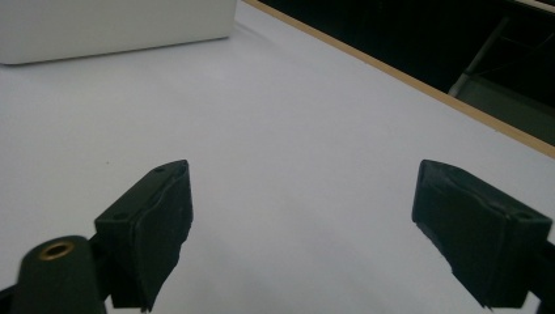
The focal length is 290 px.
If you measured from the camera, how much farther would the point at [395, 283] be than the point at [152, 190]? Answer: roughly 4.0 in
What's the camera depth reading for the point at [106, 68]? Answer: roughly 11.2 in
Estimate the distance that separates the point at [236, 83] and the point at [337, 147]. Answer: roughly 5.3 in
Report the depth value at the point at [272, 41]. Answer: roughly 17.0 in
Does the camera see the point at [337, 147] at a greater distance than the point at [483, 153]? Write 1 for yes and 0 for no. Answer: 0
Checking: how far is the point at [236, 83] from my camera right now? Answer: roughly 12.5 in
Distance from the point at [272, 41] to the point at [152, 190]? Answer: roughly 15.9 in
